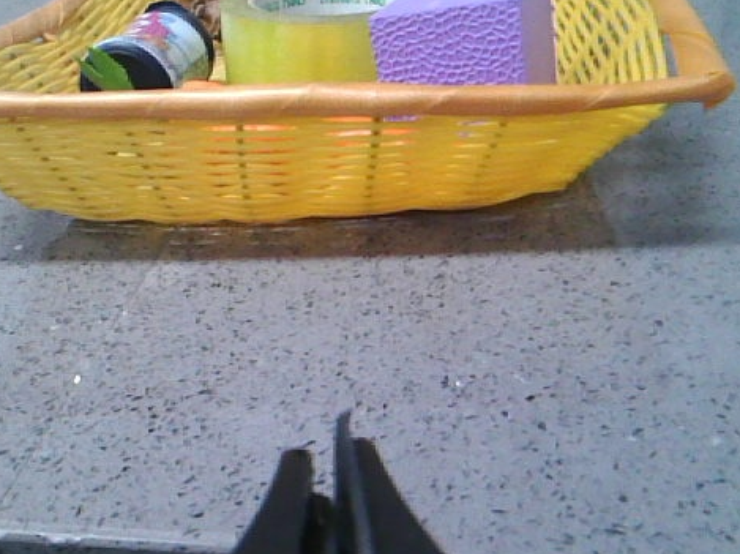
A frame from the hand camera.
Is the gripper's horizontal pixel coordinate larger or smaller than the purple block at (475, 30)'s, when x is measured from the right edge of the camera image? larger
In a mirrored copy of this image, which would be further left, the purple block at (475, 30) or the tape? the purple block
